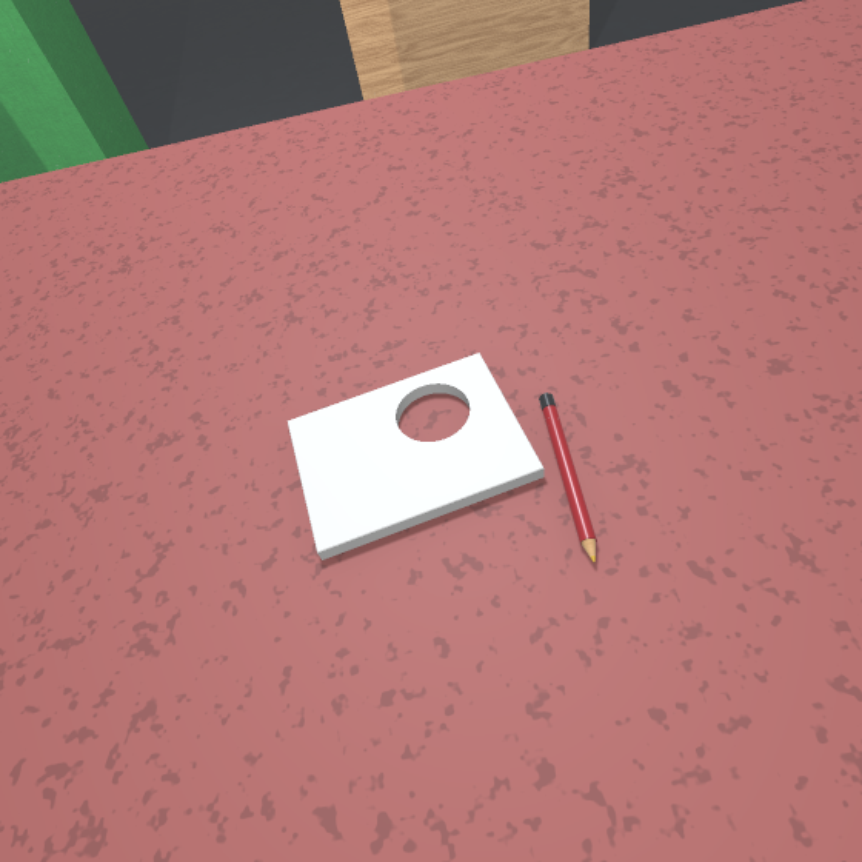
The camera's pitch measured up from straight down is 39°.
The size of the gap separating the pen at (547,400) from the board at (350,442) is 0.8 centimeters.
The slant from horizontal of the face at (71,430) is 0°.
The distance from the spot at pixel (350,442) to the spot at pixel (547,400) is 12.2 centimeters.
